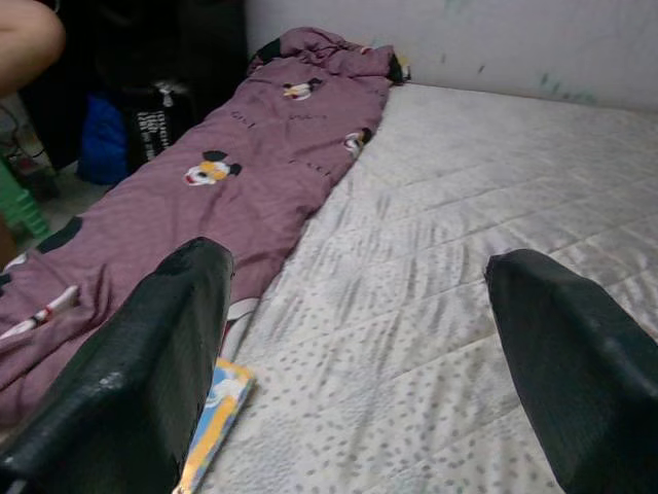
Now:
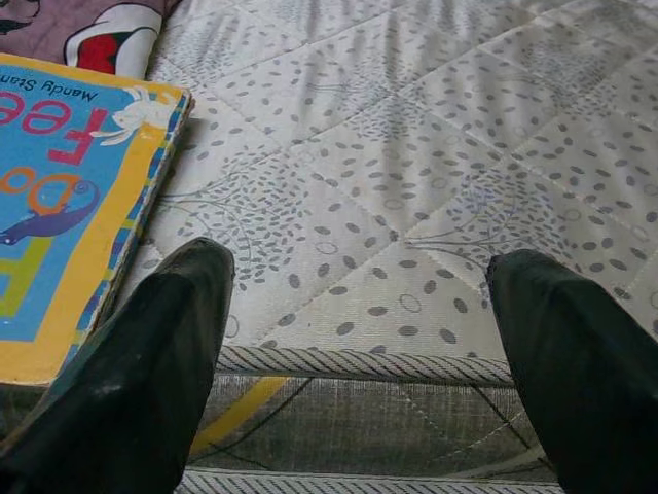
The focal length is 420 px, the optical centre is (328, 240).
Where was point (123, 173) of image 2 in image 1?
[210, 428]
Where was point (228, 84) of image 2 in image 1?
[281, 359]
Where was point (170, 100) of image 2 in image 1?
[243, 380]
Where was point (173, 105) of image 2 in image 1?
[244, 384]
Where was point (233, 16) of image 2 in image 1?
[300, 298]
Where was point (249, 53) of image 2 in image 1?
[301, 332]
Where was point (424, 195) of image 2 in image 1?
[363, 476]
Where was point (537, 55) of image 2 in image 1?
[483, 371]
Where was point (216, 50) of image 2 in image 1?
[282, 327]
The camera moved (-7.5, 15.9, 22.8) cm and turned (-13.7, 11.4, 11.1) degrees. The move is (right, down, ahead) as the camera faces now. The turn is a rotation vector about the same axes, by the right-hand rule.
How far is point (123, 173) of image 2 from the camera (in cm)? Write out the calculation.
In image 1: (210, 428)
Lens distortion: small
Without the rotation = (210, 428) rotated by (13.7, -11.4, -11.1) degrees = (157, 352)
Disparity in y = 352 − 173 = 179 px
Pixels from centre = 352 − 240 = 112 px
Depth = (focal length × move down − pixels from centre × move ahead) ÷ disparity = (420 × 15.9 − 112 × 22.8) ÷ 179 = (6678 − 2553.6) ÷ 179 = 4124.4 ÷ 179 = 23.0 cm
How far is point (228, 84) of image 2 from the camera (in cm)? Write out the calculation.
In image 1: (281, 359)
Lens distortion: small
Without the rotation = (281, 359) rotated by (13.7, -11.4, -11.1) degrees = (212, 273)
Disparity in y = 273 − 84 = 189 px
Pixels from centre = 273 − 240 = 33 px
Depth = (focal length × move down − pixels from centre × move ahead) ÷ disparity = (420 × 15.9 − 33 × 22.8) ÷ 189 = (6678 − 752.4) ÷ 189 = 5925.6 ÷ 189 = 31.4 cm
